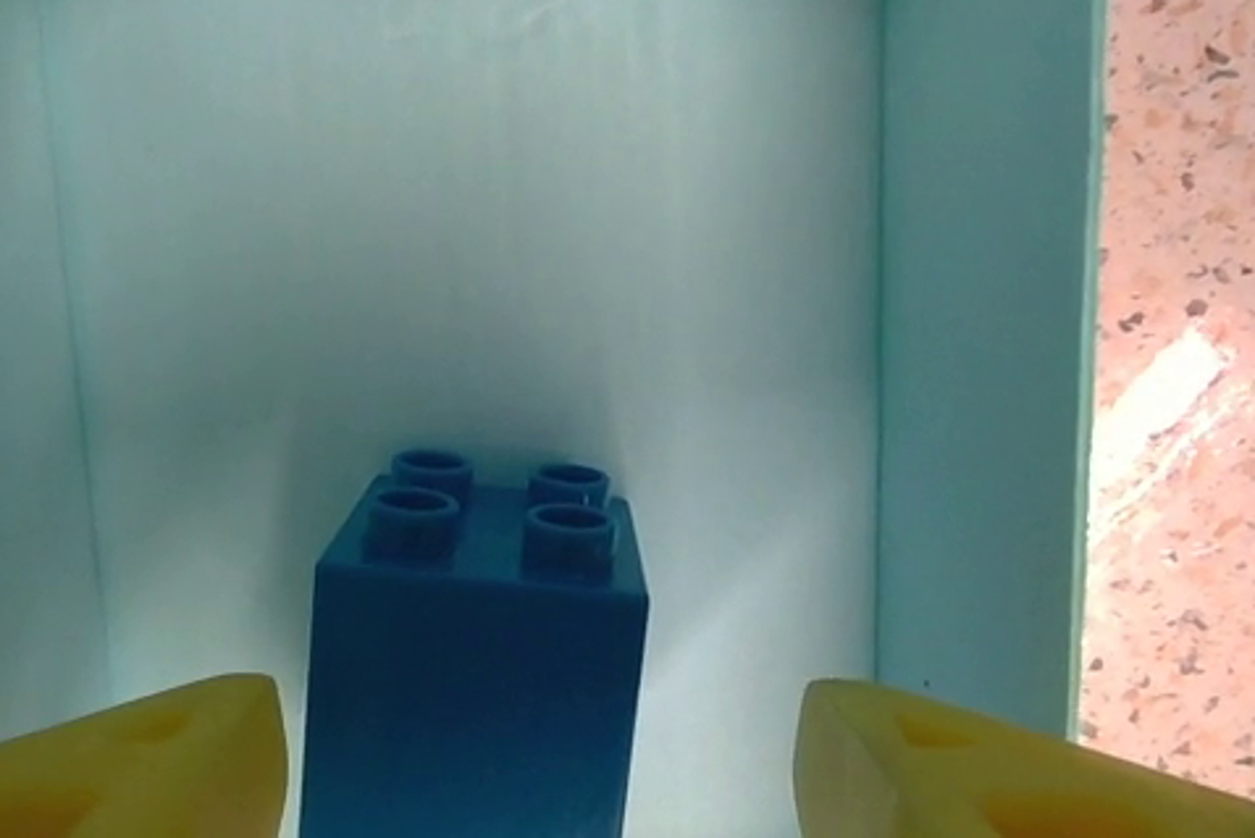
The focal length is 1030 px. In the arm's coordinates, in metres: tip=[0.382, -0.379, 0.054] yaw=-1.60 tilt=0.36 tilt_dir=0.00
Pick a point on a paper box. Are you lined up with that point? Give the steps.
Paper box: at (972, 250)
Where the gripper would land: (539, 709)
Gap right in the image ≈ 0.044 m
Gap up in the image ≈ 0.043 m
Image right, in the arm's axes = (cos(yaw), sin(yaw)) = (cos(-1.60), sin(-1.60)) = (-0.029, -1.000)
Image up, in the arm's axes = (-sin(yaw), cos(yaw)) = (1.000, -0.029)
Move = gap right * image right + gap up * image up = 0.044 * (-0.029, -1.000) + 0.043 * (1.000, -0.029) = (0.042, -0.045) m
Goal = tip + move = (0.382, -0.379) + (0.042, -0.045) = (0.424, -0.424) m
Length of the move = sqrt(0.042^2 + (-0.045)^2) = 0.062 m
Lined up (within 0.02 m)? 0.062 >= 0.02, so no
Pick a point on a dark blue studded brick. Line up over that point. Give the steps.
Dark blue studded brick: at (476, 723)
Where the gripper would land: (539, 709)
Gap right in the image ≈ -0.006 m
Gap up in the image ≈ -0.001 m
Image right, in the arm's axes = (cos(yaw), sin(yaw)) = (cos(-1.60), sin(-1.60)) = (-0.029, -1.000)
Image up, in the arm's axes = (-sin(yaw), cos(yaw)) = (1.000, -0.029)
Move = gap right * image right + gap up * image up = -0.006 * (-0.029, -1.000) + (-0.001) * (1.000, -0.029) = (-0.001, 0.006) m
Goal = tip + move = (0.382, -0.379) + (-0.001, 0.006) = (0.381, -0.373) m
Length of the move = sqrt((-0.001)^2 + 0.006^2) = 0.006 m
Lined up already (within 0.02 m)? 0.006 < 0.02, so yes
